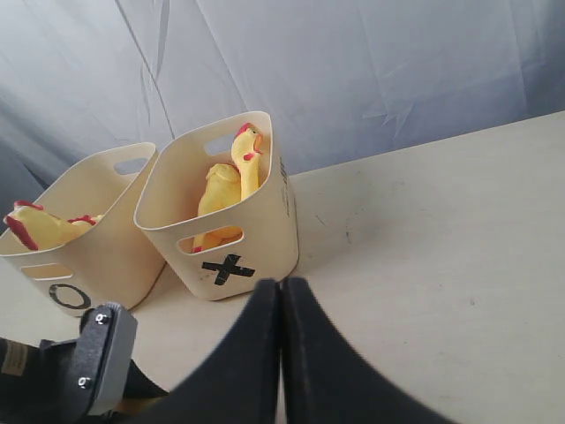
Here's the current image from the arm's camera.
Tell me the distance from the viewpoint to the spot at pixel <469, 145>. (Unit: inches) 26.1 inches
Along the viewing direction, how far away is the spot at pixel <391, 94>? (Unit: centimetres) 79.0 centimetres
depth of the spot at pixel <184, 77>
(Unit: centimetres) 83.0 centimetres
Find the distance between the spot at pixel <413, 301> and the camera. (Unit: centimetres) 47.0 centimetres
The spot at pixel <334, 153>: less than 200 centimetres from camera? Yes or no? Yes
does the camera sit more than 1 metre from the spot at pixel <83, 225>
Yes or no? No
